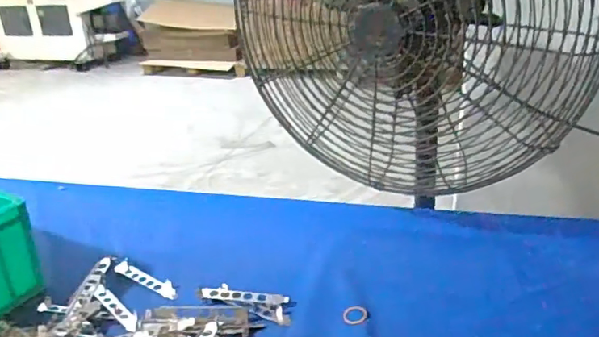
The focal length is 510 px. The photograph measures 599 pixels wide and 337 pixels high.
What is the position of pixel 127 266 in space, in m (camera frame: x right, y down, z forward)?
(-0.259, 0.148, 0.771)

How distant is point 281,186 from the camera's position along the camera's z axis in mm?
2795

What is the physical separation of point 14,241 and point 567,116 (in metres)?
0.748

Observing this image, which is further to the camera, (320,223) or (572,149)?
(572,149)

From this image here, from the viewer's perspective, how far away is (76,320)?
649 mm

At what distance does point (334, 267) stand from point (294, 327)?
133mm

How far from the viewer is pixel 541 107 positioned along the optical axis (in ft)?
2.200

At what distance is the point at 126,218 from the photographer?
0.958 metres

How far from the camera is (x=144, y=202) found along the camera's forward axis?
102.2 centimetres

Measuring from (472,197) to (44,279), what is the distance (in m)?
0.901

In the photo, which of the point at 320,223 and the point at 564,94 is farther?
the point at 320,223

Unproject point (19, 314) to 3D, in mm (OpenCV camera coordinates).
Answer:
(-353, 185, 645)

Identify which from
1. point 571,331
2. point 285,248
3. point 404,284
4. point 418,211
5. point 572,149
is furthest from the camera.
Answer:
point 572,149

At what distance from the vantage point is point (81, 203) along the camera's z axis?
1.010 m

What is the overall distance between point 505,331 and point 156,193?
735 millimetres

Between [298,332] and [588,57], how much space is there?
1.595 feet

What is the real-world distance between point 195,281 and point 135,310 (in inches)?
3.57

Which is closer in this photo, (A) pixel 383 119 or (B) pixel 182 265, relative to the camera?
(B) pixel 182 265

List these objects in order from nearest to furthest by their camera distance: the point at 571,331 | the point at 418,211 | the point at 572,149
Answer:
the point at 571,331 < the point at 418,211 < the point at 572,149

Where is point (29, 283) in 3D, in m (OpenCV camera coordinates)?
(-0.380, 0.162, 0.720)

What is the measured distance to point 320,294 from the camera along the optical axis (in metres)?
0.692

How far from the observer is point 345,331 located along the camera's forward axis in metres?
0.629

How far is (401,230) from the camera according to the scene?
863mm
